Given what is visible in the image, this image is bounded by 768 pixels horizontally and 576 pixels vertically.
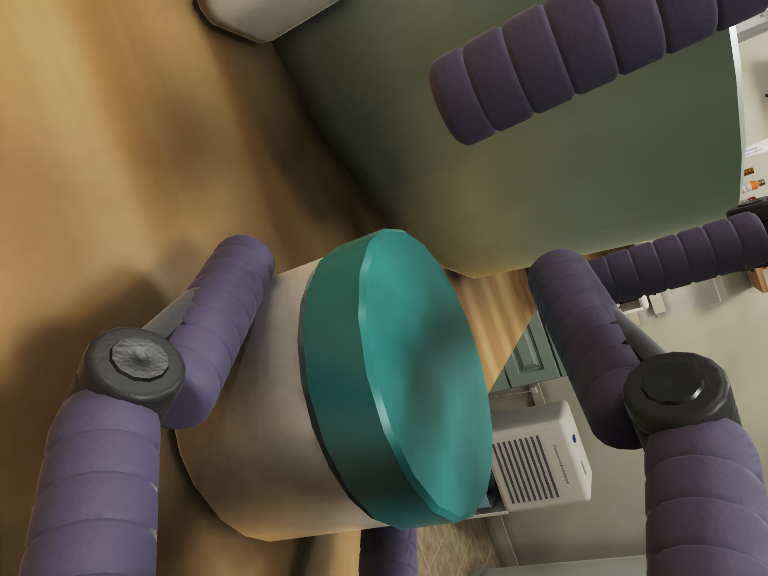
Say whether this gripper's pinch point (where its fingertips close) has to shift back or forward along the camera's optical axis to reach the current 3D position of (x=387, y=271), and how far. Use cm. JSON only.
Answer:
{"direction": "back", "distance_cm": 1.9}

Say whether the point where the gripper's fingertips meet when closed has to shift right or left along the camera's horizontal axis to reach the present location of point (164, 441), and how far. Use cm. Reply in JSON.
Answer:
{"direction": "left", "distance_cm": 4.9}

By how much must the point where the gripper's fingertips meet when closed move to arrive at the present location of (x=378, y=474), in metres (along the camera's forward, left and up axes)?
(-0.034, 0.004, -0.015)

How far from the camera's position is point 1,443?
87 millimetres

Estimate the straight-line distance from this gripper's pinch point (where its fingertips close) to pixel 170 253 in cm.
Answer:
6.0

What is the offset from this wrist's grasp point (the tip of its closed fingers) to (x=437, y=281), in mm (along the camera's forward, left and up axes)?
(7, -10, 19)

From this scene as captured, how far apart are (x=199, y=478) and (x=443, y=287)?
71 mm

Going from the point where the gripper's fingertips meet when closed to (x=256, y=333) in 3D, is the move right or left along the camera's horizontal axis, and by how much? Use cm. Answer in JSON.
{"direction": "left", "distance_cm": 2.8}

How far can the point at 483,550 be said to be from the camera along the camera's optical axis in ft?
7.884

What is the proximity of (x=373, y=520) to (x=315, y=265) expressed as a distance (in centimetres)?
5.3

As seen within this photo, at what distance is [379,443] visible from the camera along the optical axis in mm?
93

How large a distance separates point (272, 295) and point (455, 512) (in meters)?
0.056

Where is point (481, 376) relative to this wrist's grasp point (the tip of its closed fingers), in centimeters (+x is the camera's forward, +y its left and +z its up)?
(1.6, -2.3, -0.6)

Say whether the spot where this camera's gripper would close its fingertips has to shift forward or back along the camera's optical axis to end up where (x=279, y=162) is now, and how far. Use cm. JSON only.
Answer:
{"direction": "forward", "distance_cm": 5.9}

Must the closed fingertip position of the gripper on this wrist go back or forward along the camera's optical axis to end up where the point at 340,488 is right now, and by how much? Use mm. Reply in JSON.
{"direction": "back", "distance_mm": 28}

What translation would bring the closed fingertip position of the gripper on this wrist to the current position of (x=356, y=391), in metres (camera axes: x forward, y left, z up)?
(-0.036, 0.008, 0.000)

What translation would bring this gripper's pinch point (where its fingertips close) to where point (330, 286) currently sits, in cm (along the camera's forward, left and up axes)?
(-2.6, 1.3, 1.7)

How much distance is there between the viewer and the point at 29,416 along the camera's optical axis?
0.301ft

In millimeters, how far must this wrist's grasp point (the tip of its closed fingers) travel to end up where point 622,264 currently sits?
66

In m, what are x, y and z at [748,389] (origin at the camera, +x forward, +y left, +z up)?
(2.040, -1.355, -0.377)
